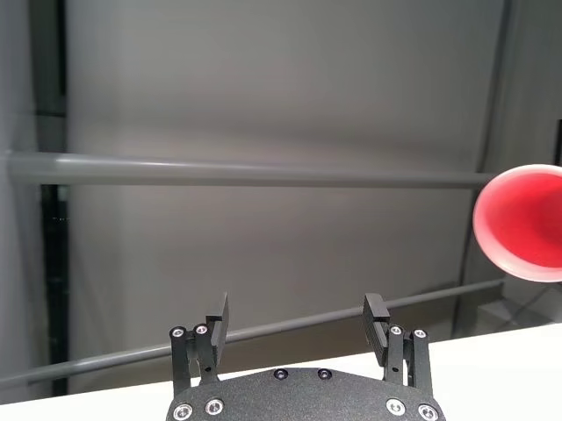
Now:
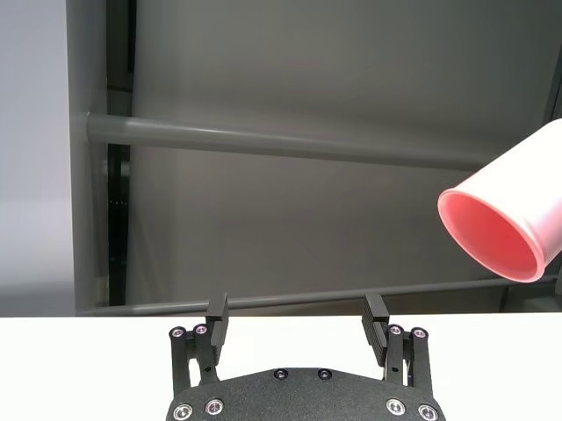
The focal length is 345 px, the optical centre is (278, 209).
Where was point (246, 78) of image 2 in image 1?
[193, 102]
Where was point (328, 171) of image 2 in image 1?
[284, 194]
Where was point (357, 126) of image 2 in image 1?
[311, 147]
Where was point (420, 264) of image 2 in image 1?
[379, 279]
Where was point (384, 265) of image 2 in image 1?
[344, 283]
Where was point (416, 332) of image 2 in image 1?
on the gripper
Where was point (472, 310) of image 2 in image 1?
[430, 319]
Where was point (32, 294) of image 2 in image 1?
out of view
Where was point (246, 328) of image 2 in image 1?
hidden
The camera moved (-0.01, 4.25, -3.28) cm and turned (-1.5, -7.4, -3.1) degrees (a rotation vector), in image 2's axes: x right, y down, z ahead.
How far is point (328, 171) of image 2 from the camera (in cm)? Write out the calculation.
Match in image 1: (284, 194)
Lens distortion: small
With the camera's turn undone = (284, 194) rotated by (1.5, 7.4, 3.1) degrees = (330, 186)
Shift in y = 186 − 171 = 15 px
Pixels from centre = 186 − 209 = -23 px
Depth = (focal length × move down − pixels from centre × move ahead) ÷ shift = (345 × 4.25 − (-23) × (-3.28)) ÷ 15 = (1466.25 − 75.44) ÷ 15 = 1390.81 ÷ 15 = 92.7 cm
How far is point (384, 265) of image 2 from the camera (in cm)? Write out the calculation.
Match in image 1: (344, 283)
Lens distortion: small
With the camera's turn undone = (344, 283) rotated by (1.5, 7.4, 3.1) degrees = (387, 281)
Shift in y = 281 − 265 = 16 px
Pixels from centre = 281 − 209 = 72 px
Depth = (focal length × move down − pixels from centre × move ahead) ÷ shift = (345 × 4.25 − 72 × (-3.28)) ÷ 16 = (1466.25 − (-236.16)) ÷ 16 = 1702.41 ÷ 16 = 106.4 cm
